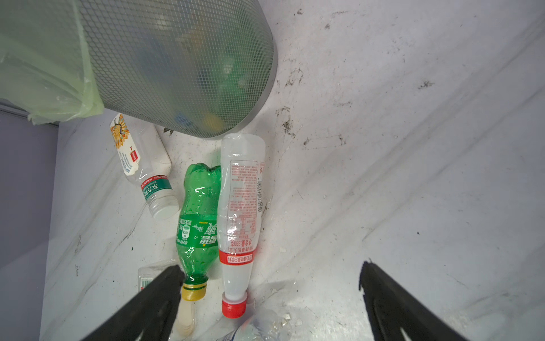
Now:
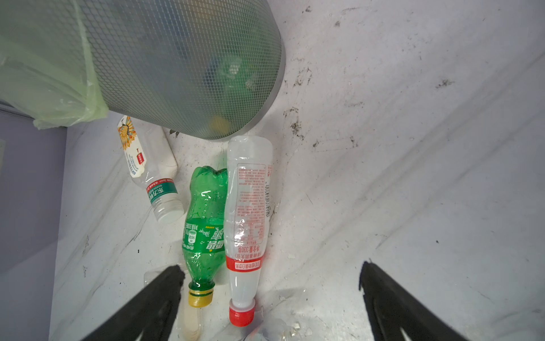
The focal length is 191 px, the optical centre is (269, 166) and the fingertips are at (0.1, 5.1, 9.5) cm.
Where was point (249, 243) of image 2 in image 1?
[242, 237]
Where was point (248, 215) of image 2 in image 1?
[241, 210]
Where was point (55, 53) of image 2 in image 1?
[53, 51]
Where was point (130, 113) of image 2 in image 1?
[125, 110]
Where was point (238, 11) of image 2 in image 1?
[230, 13]
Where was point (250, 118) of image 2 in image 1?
[243, 116]
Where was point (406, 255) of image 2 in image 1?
[389, 246]
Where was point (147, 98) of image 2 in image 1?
[142, 96]
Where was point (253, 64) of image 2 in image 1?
[245, 64]
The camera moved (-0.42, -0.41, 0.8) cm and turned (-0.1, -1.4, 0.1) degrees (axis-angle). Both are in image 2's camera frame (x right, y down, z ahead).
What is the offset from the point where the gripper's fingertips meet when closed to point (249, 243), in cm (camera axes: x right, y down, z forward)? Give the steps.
Same point in image 1: (242, 237)
Lens distortion: small
With the camera's turn undone = (242, 237) rotated by (0.1, 1.4, -0.1) degrees = (247, 236)
Shift in y = 236 - 243 = -7 px, too small to triangulate
Estimated depth ~ 21.3 cm
Right of the camera ~ -2.2 cm
Down from the camera ~ 8.0 cm
Offset = (right, down, depth) - fingertips = (-2.2, 8.0, 21.3) - (0.1, 5.1, 9.5) = (-2.3, 2.9, 11.8) cm
Between the fingers? no
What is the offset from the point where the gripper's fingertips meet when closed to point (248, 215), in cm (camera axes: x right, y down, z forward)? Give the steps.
Same point in image 1: (241, 210)
Lens distortion: small
With the camera's turn undone = (241, 210) rotated by (0.1, 1.4, -0.1) degrees = (246, 210)
Shift in y = 210 - 215 = -5 px, too small to triangulate
Estimated depth ~ 21.4 cm
Right of the camera ~ -2.4 cm
Down from the camera ~ 5.1 cm
Offset = (right, down, depth) - fingertips = (-2.4, 5.1, 21.4) - (0.1, 5.1, 9.5) = (-2.5, 0.0, 11.9) cm
Between the fingers? no
